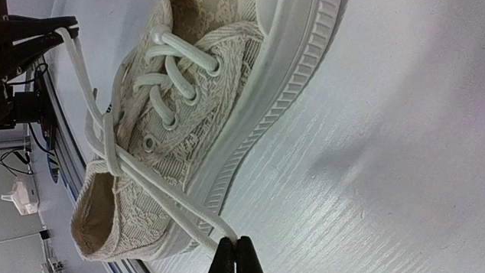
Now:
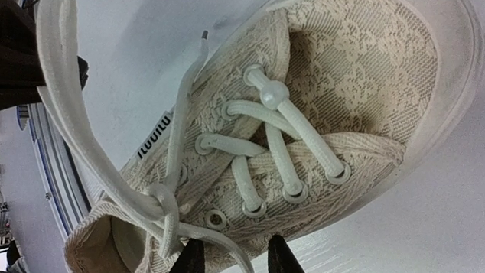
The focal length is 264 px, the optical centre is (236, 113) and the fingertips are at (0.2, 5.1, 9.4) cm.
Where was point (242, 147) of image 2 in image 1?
[154, 79]
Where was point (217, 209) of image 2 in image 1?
[148, 133]
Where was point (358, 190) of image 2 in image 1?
[234, 72]
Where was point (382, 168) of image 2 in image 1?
[243, 46]
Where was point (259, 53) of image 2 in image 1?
[157, 17]
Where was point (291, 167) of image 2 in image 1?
[182, 77]
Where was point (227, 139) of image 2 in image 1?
[144, 77]
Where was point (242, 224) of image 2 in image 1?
[165, 138]
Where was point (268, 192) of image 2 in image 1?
[175, 104]
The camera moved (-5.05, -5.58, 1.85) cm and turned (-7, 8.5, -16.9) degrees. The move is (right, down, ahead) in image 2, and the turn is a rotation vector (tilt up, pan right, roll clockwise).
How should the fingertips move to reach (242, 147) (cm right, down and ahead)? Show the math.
Match in image 1: (154, 79)
Lens distortion: small
Without the rotation = (154, 79) rotated by (7, -8.5, 16.9) degrees = (126, 12)
Parallax in y = 12 − 147 = -135 px
Pixels from centre = 12 − 113 = -101 px
Depth = (focal length × move down − pixels from centre × move ahead) / parallax = (264 × (-5.58) − (-101) × 1.85) / (-135) = (-1473.12 − (-186.85)) / (-135) = -1286.27 / (-135) = 9.5 cm
Right of the camera = (x − centre x) × depth / focal length = (242 − 236) × 9.5 / 264 = 0.2 cm
Down from the camera = (y − centre y) × depth / focal length = (147 − 113) × 9.5 / 264 = 1.2 cm
Offset = (right, down, depth) − fingertips = (0.2, 1.2, 9.5) − (0.2, 5.1, 9.4) = (0.0, -3.9, 0.1) cm
Would closing now pinch that exact spot? no
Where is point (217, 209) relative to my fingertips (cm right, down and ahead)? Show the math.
Match in image 1: (148, 133)
Lens distortion: small
Without the rotation = (148, 133) rotated by (7, -8.5, 16.9) degrees = (105, 67)
Parallax in y = 67 − 209 = -142 px
Pixels from centre = 67 − 113 = -46 px
Depth = (focal length × move down − pixels from centre × move ahead) / parallax = (264 × (-5.58) − (-46) × 1.85) / (-142) = (-1473.12 − (-85.1)) / (-142) = -1388.02 / (-142) = 9.8 cm
Right of the camera ≈ -0.7 cm
Down from the camera ≈ 3.7 cm
Offset = (right, down, depth) − fingertips = (-0.7, 3.7, 9.8) − (0.2, 5.1, 9.4) = (-0.9, -1.4, 0.4) cm
Would closing now pinch that exact spot? maybe
